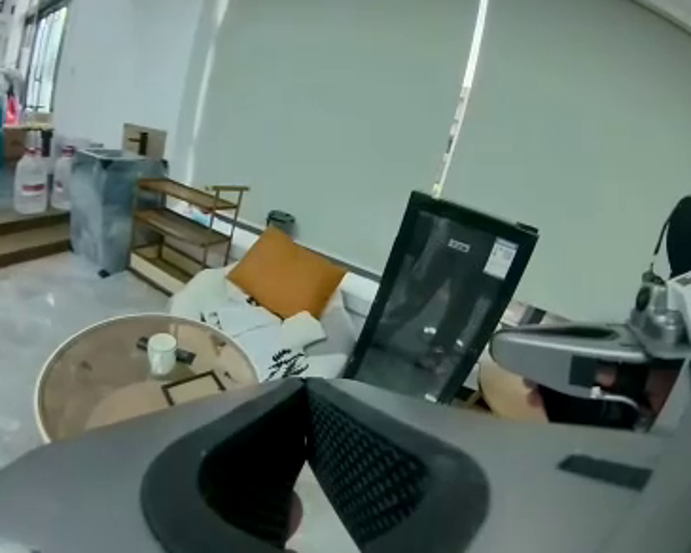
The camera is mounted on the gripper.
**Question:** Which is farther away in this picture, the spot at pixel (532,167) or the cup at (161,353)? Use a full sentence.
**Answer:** Of the spot at pixel (532,167) and the cup at (161,353), the more remote from the camera is the spot at pixel (532,167).

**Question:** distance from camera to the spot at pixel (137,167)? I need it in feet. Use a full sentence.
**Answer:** Judging by eye, the spot at pixel (137,167) is 4.7 feet from the camera.

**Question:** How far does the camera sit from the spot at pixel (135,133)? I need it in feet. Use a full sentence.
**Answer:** From the viewpoint of this photo, the spot at pixel (135,133) is 5.3 feet away.

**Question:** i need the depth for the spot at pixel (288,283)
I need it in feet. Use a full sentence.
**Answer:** Judging by eye, the spot at pixel (288,283) is 4.8 feet from the camera.

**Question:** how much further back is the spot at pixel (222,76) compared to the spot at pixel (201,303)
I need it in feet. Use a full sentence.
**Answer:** The spot at pixel (222,76) is more remote from the camera than the spot at pixel (201,303) by 1.0 feet.

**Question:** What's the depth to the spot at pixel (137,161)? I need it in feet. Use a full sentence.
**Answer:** The spot at pixel (137,161) is at a depth of 4.6 feet.

